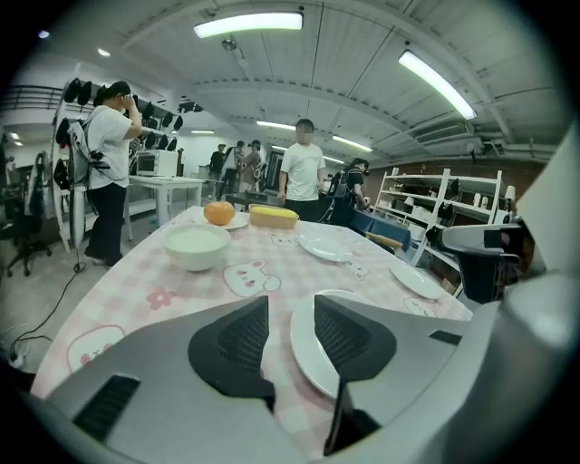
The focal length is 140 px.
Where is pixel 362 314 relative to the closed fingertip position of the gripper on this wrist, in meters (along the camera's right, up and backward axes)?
(0.033, 0.005, 0.045)

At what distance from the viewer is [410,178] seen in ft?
8.310

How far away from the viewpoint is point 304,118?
331.4 centimetres

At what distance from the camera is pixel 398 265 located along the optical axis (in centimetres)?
36.0

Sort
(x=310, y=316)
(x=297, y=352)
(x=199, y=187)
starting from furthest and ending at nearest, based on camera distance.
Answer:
1. (x=199, y=187)
2. (x=310, y=316)
3. (x=297, y=352)

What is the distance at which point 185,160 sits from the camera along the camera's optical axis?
4564mm

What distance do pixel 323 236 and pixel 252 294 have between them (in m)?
0.363

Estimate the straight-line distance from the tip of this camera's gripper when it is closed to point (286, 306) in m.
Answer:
0.074

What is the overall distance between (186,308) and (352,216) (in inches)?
80.79

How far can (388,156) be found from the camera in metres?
3.995

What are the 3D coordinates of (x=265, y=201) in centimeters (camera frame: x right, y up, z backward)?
(-26.6, 31.7, -149.0)

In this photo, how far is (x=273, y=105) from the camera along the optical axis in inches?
112.05

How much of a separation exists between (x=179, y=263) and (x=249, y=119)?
5.340m

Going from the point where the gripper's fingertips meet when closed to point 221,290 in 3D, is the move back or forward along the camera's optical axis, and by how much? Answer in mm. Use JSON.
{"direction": "forward", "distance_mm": 53}

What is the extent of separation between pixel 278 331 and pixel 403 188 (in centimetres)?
392.5

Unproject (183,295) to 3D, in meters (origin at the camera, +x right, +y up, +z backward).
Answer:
(-0.131, -0.082, -0.134)

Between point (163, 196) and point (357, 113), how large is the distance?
3896mm

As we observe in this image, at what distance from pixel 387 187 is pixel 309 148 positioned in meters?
3.696

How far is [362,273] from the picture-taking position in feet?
0.948

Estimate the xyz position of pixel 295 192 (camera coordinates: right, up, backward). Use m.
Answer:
(0.071, 0.447, -1.594)

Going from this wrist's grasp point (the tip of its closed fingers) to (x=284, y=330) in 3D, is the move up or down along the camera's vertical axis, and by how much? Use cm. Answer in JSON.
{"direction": "down", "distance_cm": 5.9}

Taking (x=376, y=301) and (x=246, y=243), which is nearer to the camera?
(x=376, y=301)

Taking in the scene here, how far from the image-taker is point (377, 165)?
4.660m

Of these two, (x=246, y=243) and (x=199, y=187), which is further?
(x=199, y=187)

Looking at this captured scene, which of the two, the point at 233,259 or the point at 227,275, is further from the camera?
the point at 233,259

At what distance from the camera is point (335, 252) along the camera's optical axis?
367mm

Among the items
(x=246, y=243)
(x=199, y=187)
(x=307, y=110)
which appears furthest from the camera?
(x=307, y=110)
